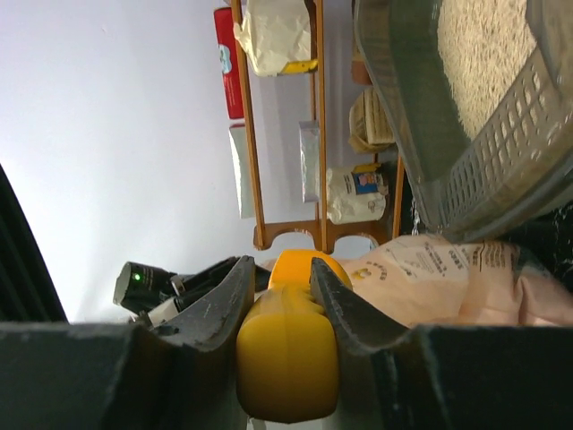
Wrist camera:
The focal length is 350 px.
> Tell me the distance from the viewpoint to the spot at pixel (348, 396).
6.3 centimeters.
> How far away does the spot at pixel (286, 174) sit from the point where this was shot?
88.4 centimeters.
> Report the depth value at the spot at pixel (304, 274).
14.1 centimeters.
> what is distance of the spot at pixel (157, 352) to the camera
4.2 centimeters.
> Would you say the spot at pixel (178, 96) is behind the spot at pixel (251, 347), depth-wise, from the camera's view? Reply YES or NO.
YES.
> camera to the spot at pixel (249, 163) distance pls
70.0 centimeters.
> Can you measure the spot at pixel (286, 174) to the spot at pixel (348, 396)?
83.4 centimeters.
